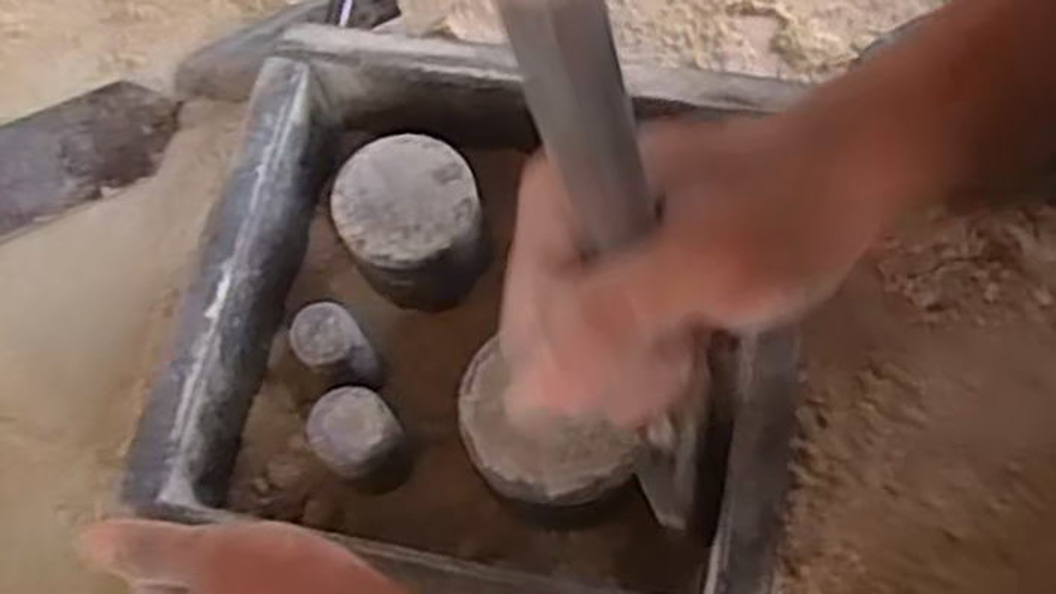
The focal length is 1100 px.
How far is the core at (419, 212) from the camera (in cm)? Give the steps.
Endpoints: (409, 133), (409, 308)
Physical span ≈ 7.7 cm
Apparent span = 308 - 133 = 175 px
Distance from the camera = focal length * physical span / apparent span = 1100 * 7.7 / 175 = 48.4 cm
